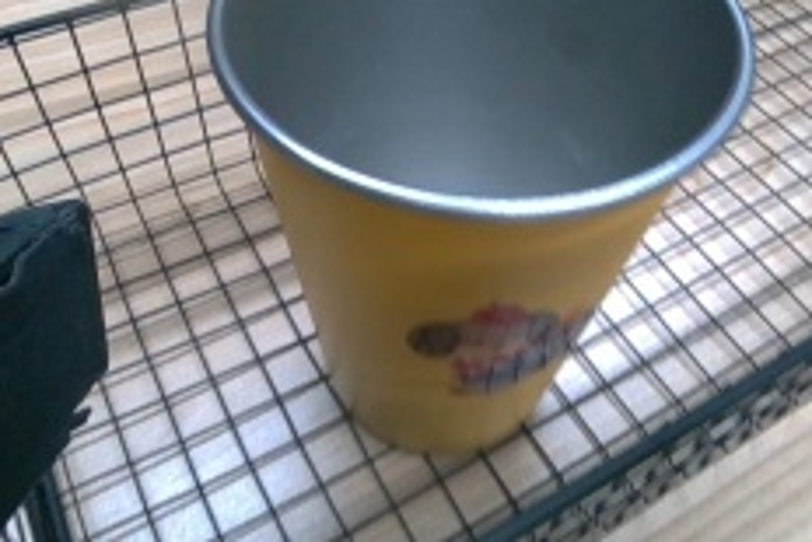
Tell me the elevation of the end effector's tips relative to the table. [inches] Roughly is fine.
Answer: 4 inches
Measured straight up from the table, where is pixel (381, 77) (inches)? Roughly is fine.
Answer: 3 inches
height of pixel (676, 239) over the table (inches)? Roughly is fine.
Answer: 0 inches
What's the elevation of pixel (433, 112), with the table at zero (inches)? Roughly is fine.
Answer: 2 inches
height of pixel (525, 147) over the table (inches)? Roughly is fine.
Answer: 2 inches
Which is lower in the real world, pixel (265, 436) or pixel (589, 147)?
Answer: pixel (265, 436)
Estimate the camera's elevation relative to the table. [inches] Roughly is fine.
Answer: 7 inches
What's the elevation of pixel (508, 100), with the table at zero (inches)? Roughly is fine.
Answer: 3 inches
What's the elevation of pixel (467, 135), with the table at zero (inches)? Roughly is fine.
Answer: 2 inches
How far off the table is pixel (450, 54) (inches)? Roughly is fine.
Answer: 3 inches
